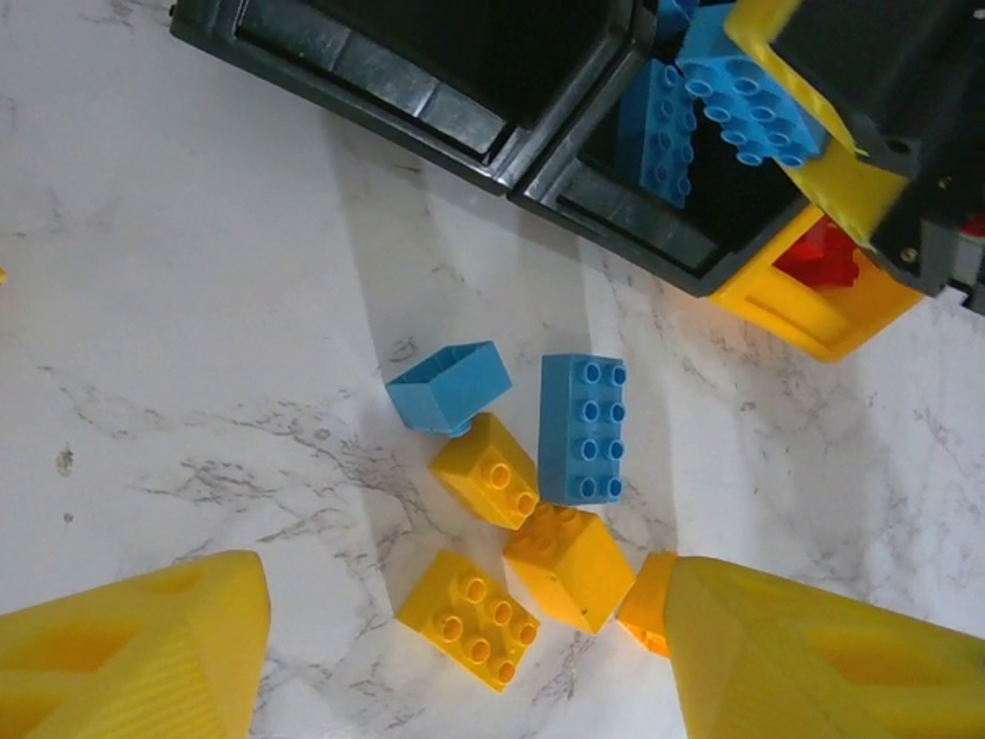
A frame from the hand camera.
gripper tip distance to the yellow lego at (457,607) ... 147 millimeters.
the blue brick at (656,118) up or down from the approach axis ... Up.
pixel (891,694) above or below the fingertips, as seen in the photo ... Below.
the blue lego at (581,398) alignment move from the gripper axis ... Right 47 millimeters, then down 63 millimeters.
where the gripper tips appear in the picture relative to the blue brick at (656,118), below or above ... Below.
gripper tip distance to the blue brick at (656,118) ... 268 millimeters.
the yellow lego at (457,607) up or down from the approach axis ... Down.
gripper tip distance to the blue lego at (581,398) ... 182 millimeters.
